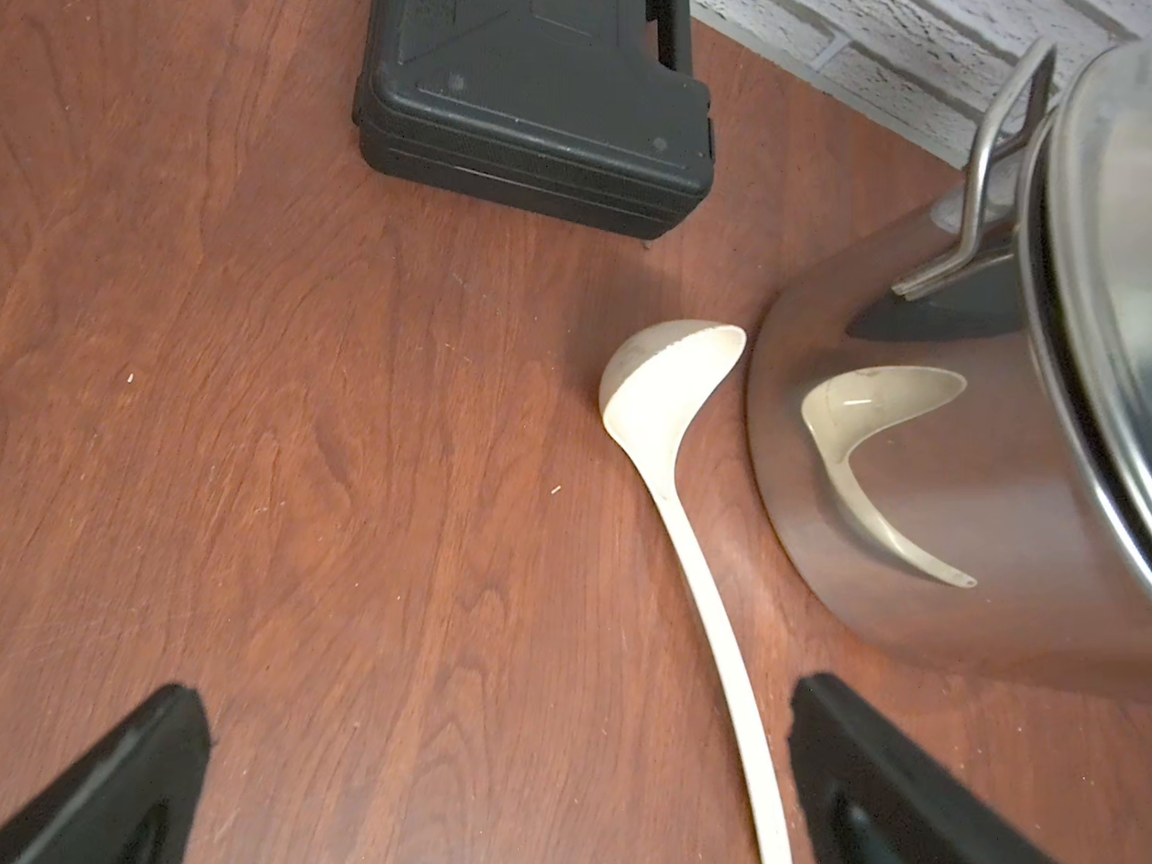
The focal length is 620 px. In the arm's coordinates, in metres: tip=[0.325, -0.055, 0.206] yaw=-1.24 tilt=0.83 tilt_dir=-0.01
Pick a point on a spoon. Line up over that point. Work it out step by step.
Spoon: at (672, 365)
Going straight down, the gripper lands at: (346, 604)
Offset right in the picture ≈ 0.137 m
Offset up in the picture ≈ 0.100 m
Picture right, in the arm's axes = (cos(yaw), sin(yaw)) = (cos(-1.24), sin(-1.24)) = (0.325, -0.946)
Picture up, in the arm's axes = (-sin(yaw), cos(yaw)) = (0.946, 0.325)
Move = offset right × picture right + offset up × picture up = 0.137 × (0.325, -0.946) + 0.100 × (0.946, 0.325) = (0.139, -0.097) m
Target = tip + move = (0.325, -0.055) + (0.139, -0.097) = (0.464, -0.152) m
Length of the move = √(0.139² + (-0.097)²) = 0.169 m
Lined up before moving (within 0.02 m)? 0.169 ≥ 0.02, so no
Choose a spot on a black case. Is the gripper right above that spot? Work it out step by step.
Black case: at (525, 101)
Going straight down, the gripper lands at: (346, 604)
Offset right in the picture ≈ 0.060 m
Offset up in the picture ≈ 0.215 m
Picture right, in the arm's axes = (cos(yaw), sin(yaw)) = (cos(-1.24), sin(-1.24)) = (0.325, -0.946)
Picture up, in the arm's axes = (-sin(yaw), cos(yaw)) = (0.946, 0.325)
Move = offset right × picture right + offset up × picture up = 0.060 × (0.325, -0.946) + 0.215 × (0.946, 0.325) = (0.223, 0.013) m
Target = tip + move = (0.325, -0.055) + (0.223, 0.013) = (0.548, -0.042) m
Length of the move = √(0.223² + 0.013²) = 0.223 m
Lined up (within 0.02 m)? 0.223 ≥ 0.02, so no
